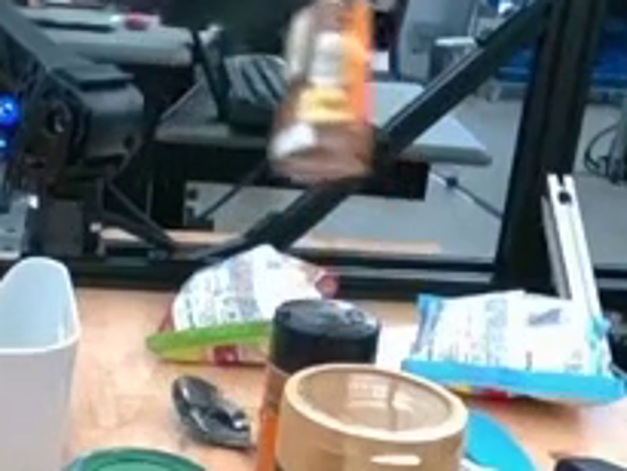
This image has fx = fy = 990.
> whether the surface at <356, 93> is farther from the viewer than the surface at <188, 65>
No.
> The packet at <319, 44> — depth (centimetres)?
53.9 cm.
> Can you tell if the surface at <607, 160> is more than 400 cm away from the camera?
Yes.
